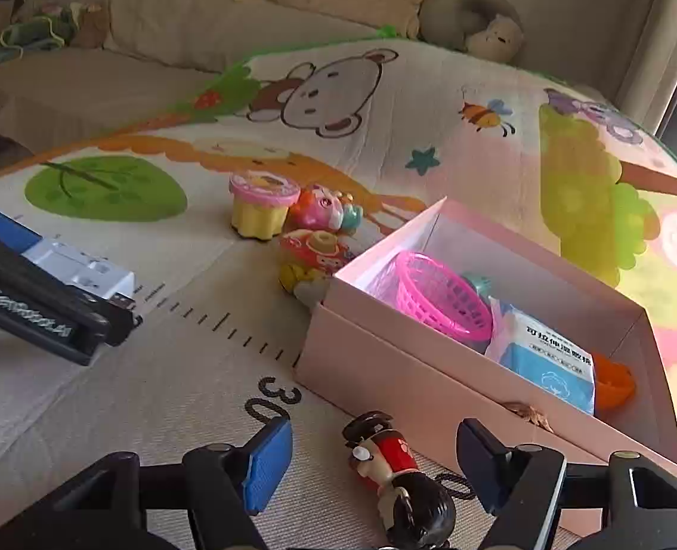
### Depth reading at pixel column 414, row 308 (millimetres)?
278 mm

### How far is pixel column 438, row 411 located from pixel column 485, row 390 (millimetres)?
26 mm

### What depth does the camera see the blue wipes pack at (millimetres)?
232 mm

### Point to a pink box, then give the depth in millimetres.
column 426, row 388, 196 mm

